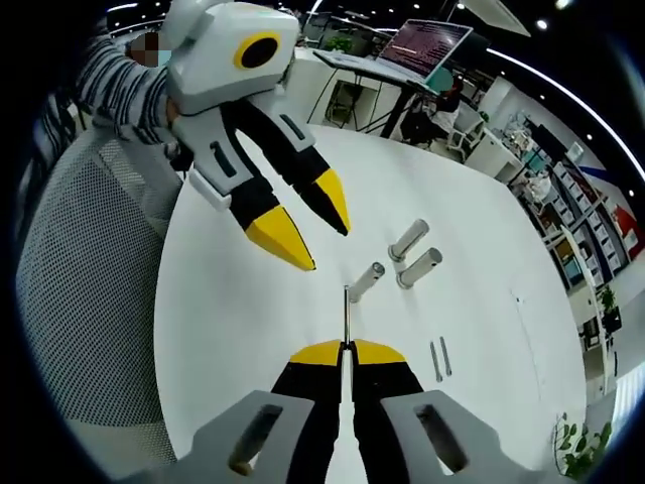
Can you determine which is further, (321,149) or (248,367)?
(321,149)

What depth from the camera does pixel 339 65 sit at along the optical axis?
325 mm

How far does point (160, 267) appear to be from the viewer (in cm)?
17.4

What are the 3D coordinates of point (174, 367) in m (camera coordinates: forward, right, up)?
(0.129, -0.146, -0.110)

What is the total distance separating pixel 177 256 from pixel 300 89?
6.066 ft

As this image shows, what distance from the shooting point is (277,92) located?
0.415ft

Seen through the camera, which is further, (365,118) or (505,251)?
(365,118)

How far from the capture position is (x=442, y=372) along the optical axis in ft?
0.654

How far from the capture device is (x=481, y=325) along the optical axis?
256mm

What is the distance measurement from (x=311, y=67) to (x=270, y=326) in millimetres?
1871

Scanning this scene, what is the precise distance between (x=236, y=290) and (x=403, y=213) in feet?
0.901

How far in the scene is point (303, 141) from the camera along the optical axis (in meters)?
0.138

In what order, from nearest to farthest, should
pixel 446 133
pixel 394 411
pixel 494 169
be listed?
pixel 394 411 → pixel 446 133 → pixel 494 169

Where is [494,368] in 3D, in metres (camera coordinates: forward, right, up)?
(0.216, 0.241, -0.185)

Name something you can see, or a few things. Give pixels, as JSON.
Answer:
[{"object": "cotter pin", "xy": [347, 315]}]

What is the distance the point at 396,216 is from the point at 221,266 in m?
0.260

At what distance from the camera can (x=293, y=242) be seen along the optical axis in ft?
0.404

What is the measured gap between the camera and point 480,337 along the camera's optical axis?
0.243 meters
